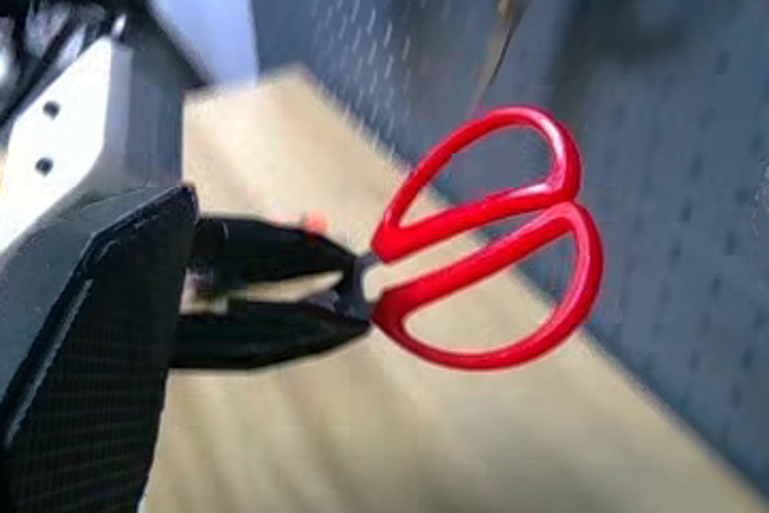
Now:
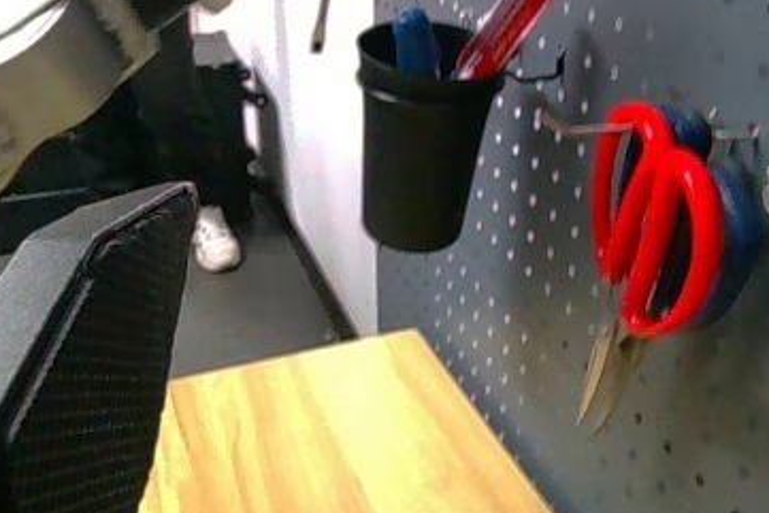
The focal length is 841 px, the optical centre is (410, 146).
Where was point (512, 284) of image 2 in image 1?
[390, 0]
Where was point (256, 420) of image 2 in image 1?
hidden
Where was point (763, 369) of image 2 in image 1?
[635, 13]
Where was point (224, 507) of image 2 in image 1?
hidden
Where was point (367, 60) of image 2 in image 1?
out of view
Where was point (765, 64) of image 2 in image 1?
out of view
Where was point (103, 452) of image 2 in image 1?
on the gripper
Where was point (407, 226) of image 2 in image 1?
out of view
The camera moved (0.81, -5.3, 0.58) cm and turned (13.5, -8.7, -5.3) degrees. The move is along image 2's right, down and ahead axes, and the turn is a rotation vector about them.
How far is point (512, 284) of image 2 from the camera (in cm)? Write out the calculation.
Same point in image 1: (390, 0)
Lens distortion: small
Without the rotation = (390, 0) rotated by (-13.5, 8.7, 5.3) degrees = (523, 204)
Shift in y = 204 − 284 = -80 px
Pixels from centre = 204 − 146 = 58 px
Depth = (focal length × move down − pixels from centre × move ahead) ÷ shift = (841 × (-5.3) − 58 × 0.58) ÷ (-80) = (-4457.3 − 33.64) ÷ (-80) = -4490.94 ÷ (-80) = 56.1 cm
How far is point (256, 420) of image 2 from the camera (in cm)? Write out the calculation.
Same point in image 1: hidden, so can't triangulate
Depth ≈ 60.6 cm
